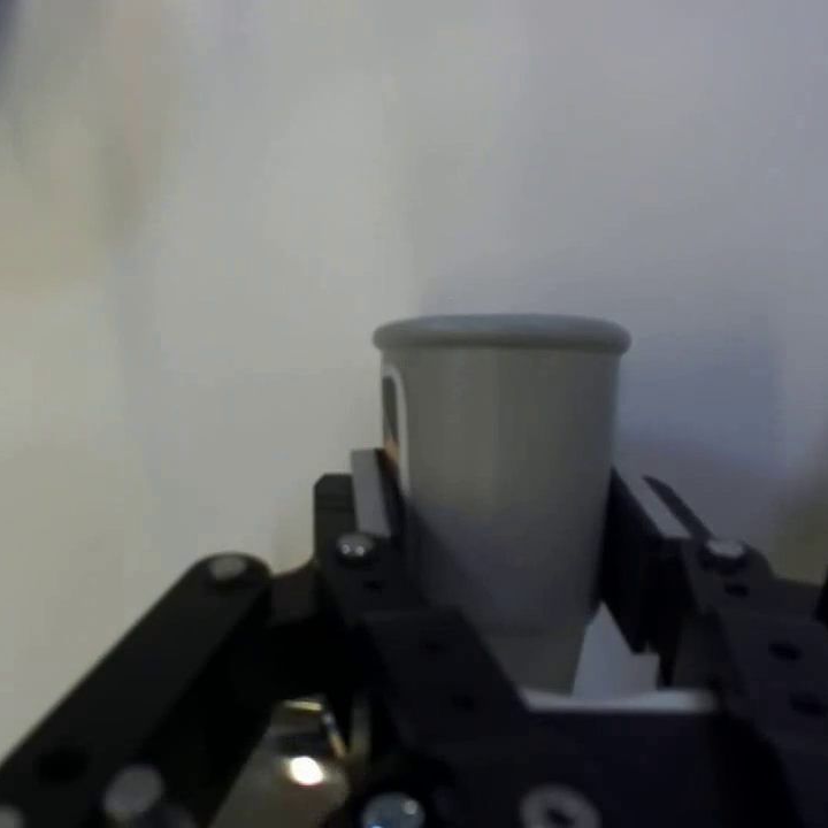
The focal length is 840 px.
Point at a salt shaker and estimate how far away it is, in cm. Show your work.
Pixel: (506, 460)
Edges: (399, 483), (604, 509)
Apparent span = √((604 − 399)² + (509 − 483)²) = 207 px
True span ≈ 3.8 cm
Distance = focal length × true span ÷ apparent span = 840 × 3.8 ÷ 207 = 15.4 cm
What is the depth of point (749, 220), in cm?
18.2
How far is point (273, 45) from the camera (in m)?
0.197
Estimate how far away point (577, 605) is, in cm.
15.6
